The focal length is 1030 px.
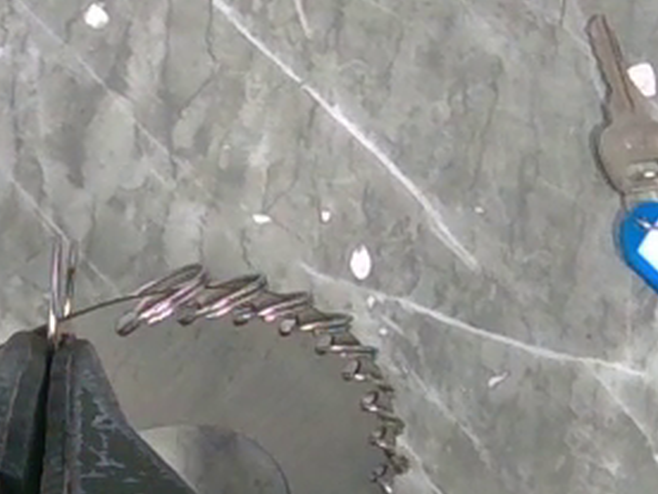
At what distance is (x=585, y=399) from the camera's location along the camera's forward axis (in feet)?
0.963

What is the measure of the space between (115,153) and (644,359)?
0.153 meters

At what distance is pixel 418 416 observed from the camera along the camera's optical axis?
0.274m

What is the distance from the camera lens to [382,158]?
287 millimetres

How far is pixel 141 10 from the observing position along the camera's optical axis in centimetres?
27.0

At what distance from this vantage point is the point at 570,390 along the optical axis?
29.2 centimetres

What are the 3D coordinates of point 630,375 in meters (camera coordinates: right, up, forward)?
(0.078, -0.034, 0.300)

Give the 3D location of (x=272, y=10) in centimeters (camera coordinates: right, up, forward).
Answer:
(-1.6, 6.4, 28.4)

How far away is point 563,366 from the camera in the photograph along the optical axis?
0.293 m

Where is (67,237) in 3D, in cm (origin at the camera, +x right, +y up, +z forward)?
(-6.5, 0.2, 25.0)

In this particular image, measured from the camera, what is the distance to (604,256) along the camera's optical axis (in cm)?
30.5

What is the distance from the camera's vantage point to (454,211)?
0.291m

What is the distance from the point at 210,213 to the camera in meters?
0.265
